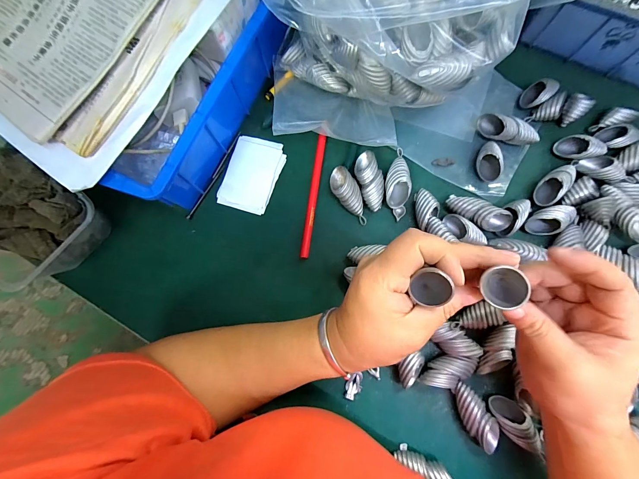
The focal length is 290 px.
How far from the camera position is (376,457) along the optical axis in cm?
21.2

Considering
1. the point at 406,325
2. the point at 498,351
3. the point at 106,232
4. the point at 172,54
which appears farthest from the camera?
the point at 106,232

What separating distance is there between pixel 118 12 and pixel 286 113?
15.9 cm

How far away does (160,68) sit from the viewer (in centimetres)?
25.2

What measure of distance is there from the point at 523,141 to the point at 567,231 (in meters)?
0.109

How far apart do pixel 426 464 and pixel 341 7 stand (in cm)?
37.7

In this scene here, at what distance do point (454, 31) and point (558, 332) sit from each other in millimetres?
252

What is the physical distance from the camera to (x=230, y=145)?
0.346 meters

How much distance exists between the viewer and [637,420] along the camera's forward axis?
0.269 meters

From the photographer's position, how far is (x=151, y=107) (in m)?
0.253

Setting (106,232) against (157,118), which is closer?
(157,118)

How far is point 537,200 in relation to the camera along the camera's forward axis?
0.324m

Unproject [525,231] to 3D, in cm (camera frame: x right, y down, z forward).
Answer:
(22.2, -0.9, 31.6)

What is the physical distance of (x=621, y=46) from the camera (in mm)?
320

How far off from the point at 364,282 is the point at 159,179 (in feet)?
0.659

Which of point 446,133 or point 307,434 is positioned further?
point 446,133

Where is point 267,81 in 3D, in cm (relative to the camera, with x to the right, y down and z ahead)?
(-6.3, -19.1, 35.4)

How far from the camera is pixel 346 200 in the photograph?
315 mm

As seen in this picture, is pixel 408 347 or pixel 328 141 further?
pixel 328 141

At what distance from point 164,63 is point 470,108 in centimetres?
32.8

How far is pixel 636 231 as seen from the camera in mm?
307

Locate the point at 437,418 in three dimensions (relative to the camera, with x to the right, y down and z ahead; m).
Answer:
(0.117, 0.178, 0.292)

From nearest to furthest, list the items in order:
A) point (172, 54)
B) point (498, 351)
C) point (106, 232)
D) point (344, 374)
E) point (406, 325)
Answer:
point (406, 325) < point (344, 374) < point (172, 54) < point (498, 351) < point (106, 232)
